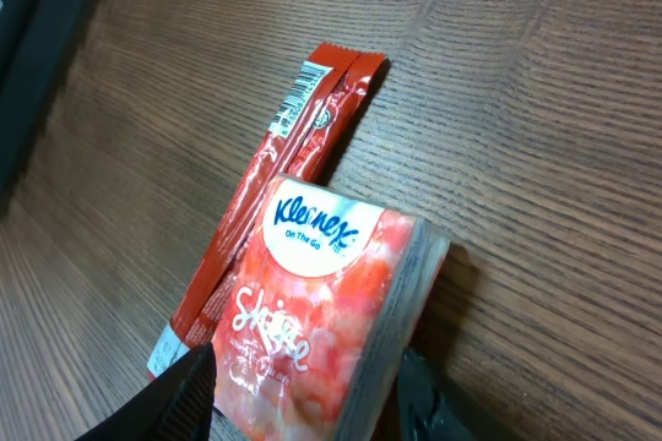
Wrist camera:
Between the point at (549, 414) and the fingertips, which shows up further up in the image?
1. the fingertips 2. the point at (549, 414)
1

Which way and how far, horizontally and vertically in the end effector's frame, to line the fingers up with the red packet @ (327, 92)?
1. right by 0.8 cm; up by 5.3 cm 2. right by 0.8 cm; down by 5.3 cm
1

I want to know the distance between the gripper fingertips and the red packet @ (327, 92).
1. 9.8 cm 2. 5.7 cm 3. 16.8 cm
1

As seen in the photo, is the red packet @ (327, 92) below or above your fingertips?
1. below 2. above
2

